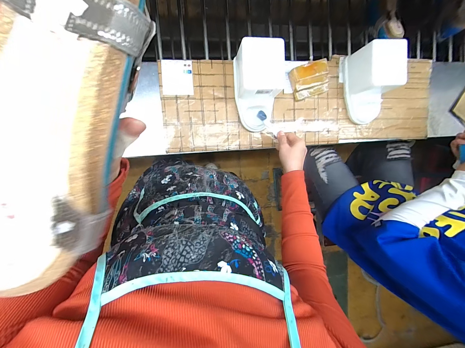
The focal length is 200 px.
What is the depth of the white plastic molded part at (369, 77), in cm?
52.8
